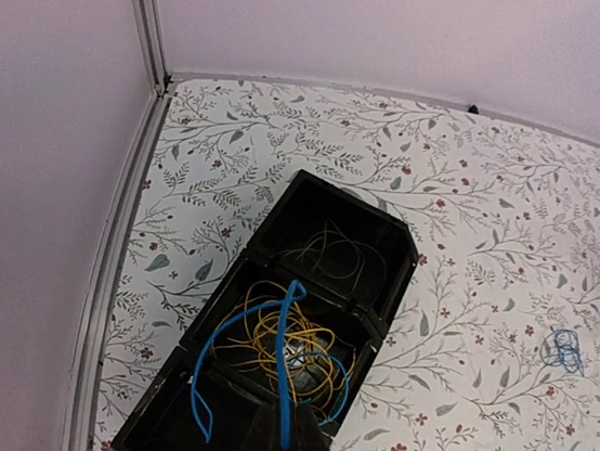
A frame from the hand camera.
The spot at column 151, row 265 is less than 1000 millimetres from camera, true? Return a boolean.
true
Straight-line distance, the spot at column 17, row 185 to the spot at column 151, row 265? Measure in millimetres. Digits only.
194
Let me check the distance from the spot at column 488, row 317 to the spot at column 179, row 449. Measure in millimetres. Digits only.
422
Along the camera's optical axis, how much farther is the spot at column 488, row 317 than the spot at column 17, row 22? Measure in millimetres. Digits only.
216
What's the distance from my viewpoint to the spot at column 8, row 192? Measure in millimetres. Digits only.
272
